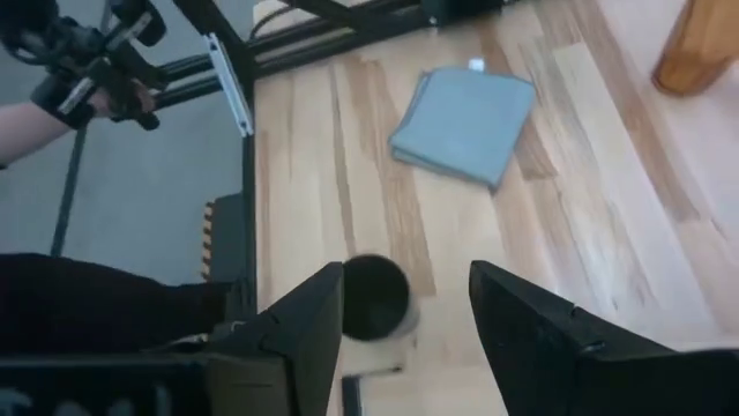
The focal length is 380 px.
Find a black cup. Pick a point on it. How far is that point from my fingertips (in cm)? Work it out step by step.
Where the fingertips would meet: at (407, 274), depth ≈ 10.9 cm
Black cup: at (378, 305), depth ≈ 31.8 cm
Ahead = object depth - fingertip depth = 31.8 - 10.9 = 20.9 cm
Right of the fingertips ≈ -0.5 cm
Down from the fingertips ≈ 6.2 cm
Straight-line distance = sqrt(ahead^2 + right^2 + down^2) = sqrt(20.9^2 + (-0.5)^2 + 6.2^2) = 21.8 cm
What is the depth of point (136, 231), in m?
1.560
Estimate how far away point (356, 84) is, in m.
0.576
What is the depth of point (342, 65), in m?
0.596
